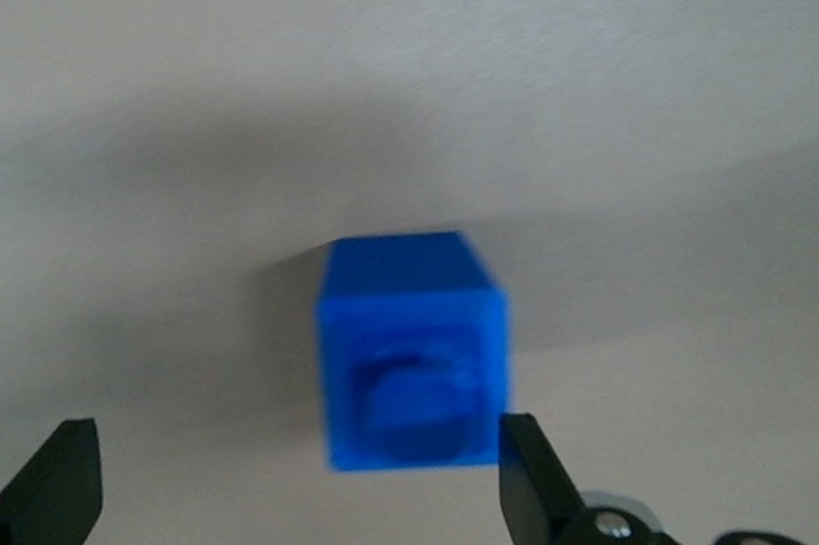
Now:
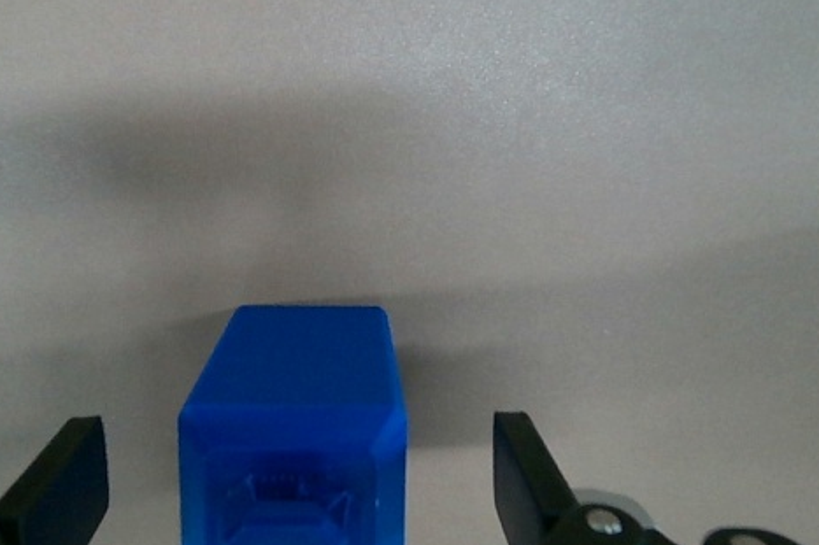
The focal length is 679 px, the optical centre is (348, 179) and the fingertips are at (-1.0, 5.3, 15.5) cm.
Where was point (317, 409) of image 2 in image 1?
[432, 295]
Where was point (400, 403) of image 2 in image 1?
[498, 290]
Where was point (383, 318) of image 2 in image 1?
[466, 237]
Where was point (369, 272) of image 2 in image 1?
[443, 206]
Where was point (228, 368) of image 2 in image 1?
[344, 278]
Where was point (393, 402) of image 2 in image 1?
[491, 288]
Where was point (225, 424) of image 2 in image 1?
[358, 315]
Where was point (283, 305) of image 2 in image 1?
[372, 236]
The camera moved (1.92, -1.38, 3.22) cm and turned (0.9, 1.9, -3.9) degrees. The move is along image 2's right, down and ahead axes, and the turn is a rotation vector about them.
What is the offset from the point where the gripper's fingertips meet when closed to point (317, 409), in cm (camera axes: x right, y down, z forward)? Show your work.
Same point in image 1: (432, 295)
Lens distortion: small
Corrected for the turn = (432, 295) rotated by (-0.9, -1.9, 3.9) degrees = (401, 310)
Shift in y = 310 - 409 = -99 px
Pixels from centre = 310 - 179 = 131 px
Depth = (focal length · move down - pixels from centre · move ahead) / shift = (679 · (-1.38) - 131 · 3.22) / (-99) = (-937.02 - 421.82) / (-99) = -1358.84 / (-99) = 13.7 cm
Right of the camera = (x - centre x) · depth / focal length = (317 - 348) · 13.7 / 679 = -0.6 cm
Down from the camera = (y - centre y) · depth / focal length = (409 - 179) · 13.7 / 679 = 4.6 cm
Offset = (right, down, depth) - fingertips = (-0.6, 4.6, 13.7) - (-1.0, 5.3, 15.5) = (0.4, -0.7, -1.8) cm
Between the fingers? yes
